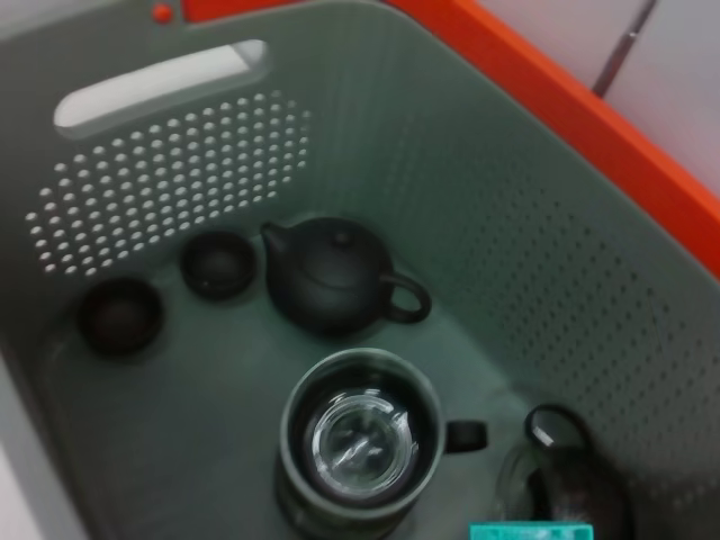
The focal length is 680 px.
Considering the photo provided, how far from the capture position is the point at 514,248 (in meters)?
0.39

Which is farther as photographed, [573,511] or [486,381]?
[486,381]

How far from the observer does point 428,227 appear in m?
0.45

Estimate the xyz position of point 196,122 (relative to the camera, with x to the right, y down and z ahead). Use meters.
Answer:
(-0.094, -0.085, 0.379)

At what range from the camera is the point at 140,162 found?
0.37 m

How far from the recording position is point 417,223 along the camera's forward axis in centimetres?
45.5

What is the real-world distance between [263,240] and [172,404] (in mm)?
117

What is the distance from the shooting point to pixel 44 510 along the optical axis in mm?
212

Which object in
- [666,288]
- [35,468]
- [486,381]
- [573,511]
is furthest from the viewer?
[486,381]

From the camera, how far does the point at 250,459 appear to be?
391mm

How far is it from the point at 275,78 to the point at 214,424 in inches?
8.01

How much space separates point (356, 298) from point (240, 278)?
7.7 cm

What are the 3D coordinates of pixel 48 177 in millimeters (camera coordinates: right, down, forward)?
(-156, -48, 339)

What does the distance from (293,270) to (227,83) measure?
11.8 centimetres

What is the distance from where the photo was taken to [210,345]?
1.405ft

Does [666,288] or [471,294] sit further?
[471,294]

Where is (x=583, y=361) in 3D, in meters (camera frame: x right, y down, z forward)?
(0.123, 0.049, 0.389)

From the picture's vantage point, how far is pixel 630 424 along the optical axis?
15.05 inches

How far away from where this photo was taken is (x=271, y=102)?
1.323ft

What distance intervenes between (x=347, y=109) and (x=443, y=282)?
13.1cm

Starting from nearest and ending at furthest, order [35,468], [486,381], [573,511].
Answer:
[35,468]
[573,511]
[486,381]

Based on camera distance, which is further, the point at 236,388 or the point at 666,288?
the point at 236,388

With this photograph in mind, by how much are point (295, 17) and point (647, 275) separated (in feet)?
0.74
